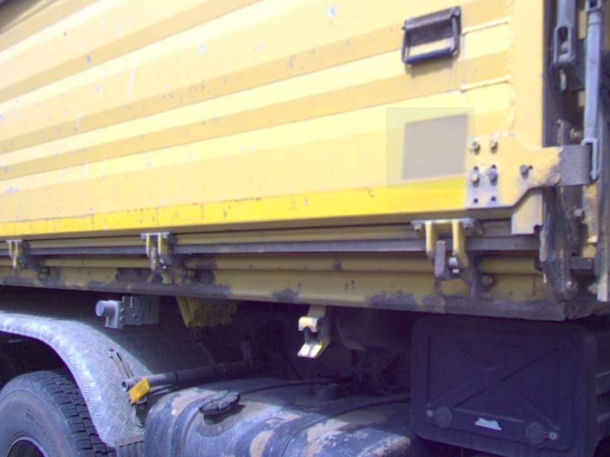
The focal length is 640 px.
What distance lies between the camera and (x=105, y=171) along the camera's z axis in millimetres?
1783

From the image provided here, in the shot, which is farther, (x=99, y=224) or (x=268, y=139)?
(x=99, y=224)

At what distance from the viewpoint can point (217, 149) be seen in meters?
1.95

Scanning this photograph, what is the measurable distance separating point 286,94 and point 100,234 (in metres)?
0.99

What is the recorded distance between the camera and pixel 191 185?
6.50 feet

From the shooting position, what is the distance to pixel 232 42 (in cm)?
154

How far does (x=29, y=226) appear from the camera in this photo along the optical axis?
2478 mm

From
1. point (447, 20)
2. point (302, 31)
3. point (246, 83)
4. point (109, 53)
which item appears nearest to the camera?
point (447, 20)

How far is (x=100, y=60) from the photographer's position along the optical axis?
1.77 metres

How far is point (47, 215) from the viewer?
95.7 inches

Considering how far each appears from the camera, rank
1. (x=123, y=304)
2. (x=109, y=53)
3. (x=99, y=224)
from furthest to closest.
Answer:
(x=123, y=304) → (x=99, y=224) → (x=109, y=53)

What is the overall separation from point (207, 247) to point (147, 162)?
567 mm

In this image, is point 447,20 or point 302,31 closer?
point 447,20

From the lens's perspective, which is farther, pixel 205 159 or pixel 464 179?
pixel 205 159

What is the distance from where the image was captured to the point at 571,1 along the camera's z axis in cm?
101

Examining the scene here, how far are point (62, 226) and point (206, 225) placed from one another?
2.65ft

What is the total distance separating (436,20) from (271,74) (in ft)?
1.56

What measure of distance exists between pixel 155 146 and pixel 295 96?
51 cm

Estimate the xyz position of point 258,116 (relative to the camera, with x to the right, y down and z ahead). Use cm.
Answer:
(-14, -32, 194)

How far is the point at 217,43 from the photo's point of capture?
5.19 ft

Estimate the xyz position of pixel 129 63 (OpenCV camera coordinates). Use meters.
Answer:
(-0.43, -0.39, 1.61)

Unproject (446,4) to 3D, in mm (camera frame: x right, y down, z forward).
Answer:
(267, -411, 1217)

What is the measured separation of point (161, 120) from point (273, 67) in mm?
406
